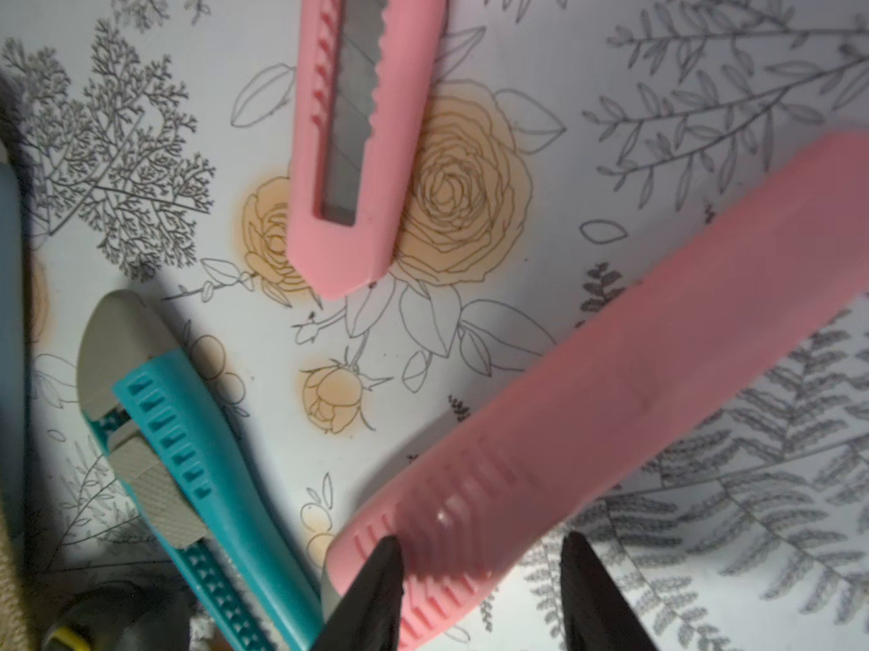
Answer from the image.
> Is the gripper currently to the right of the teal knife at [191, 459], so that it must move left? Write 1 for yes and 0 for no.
1
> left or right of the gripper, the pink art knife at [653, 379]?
Right.
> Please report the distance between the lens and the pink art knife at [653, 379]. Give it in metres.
0.079 m.
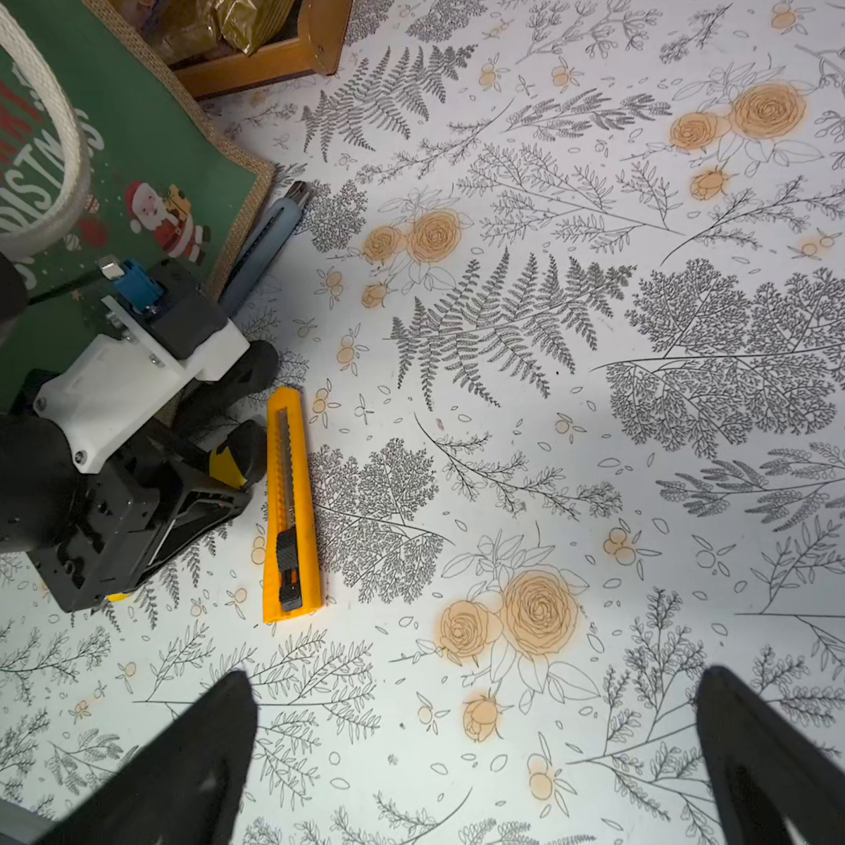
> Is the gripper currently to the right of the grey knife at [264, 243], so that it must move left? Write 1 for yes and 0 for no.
1
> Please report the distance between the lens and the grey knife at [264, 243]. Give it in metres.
0.359 m.
